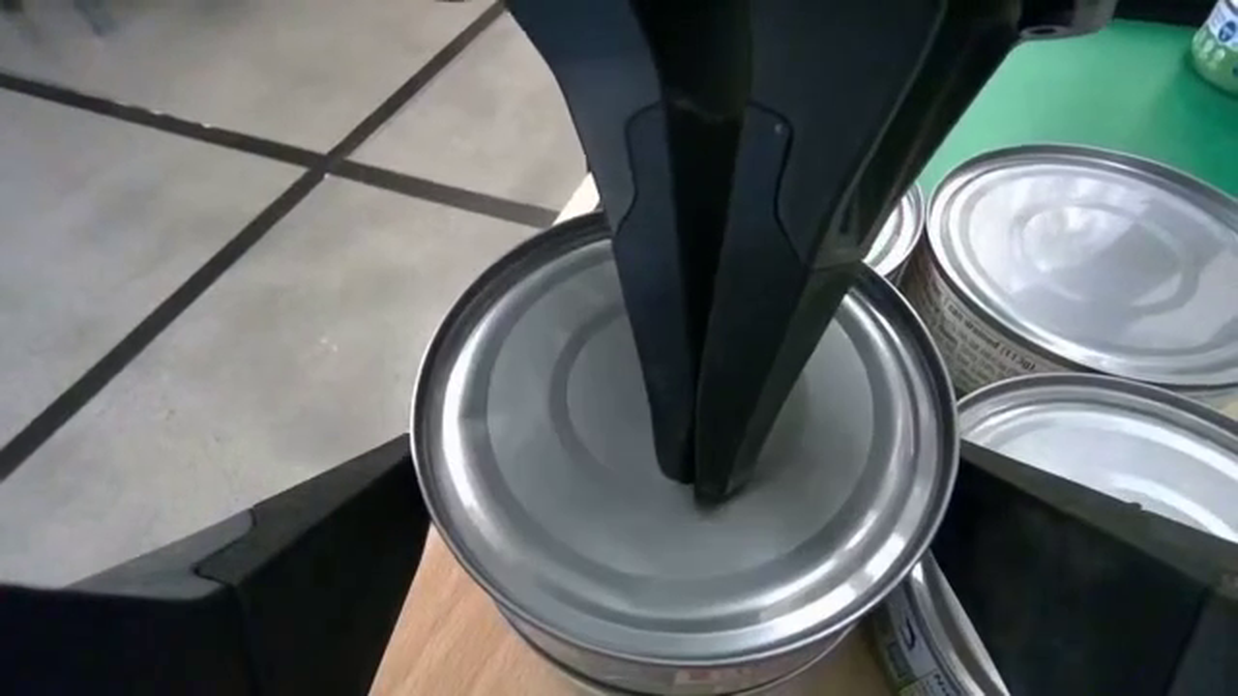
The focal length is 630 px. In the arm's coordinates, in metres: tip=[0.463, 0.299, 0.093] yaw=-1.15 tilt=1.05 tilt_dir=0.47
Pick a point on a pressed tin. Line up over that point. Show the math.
Pressed tin: at (600, 522)
Where the gripper would land: (681, 462)
Offset right in the picture ≈ -0.012 m
Offset up in the picture ≈ -0.018 m
Picture right, in the arm's axes = (cos(yaw), sin(yaw)) = (cos(-1.15), sin(-1.15)) = (0.408, -0.913)
Picture up, in the arm's axes = (-sin(yaw), cos(yaw)) = (0.913, 0.408)
Move = offset right × picture right + offset up × picture up = -0.012 × (0.408, -0.913) + (-0.018) × (0.913, 0.408) = (-0.021, 0.004) m
Goal = tip + move = (0.463, 0.299) + (-0.021, 0.004) = (0.442, 0.303) m
Distance to move = √((-0.021)² + 0.004²) = 0.021 m
Lined up already (within 0.02 m)? 0.021 ≥ 0.02, so no
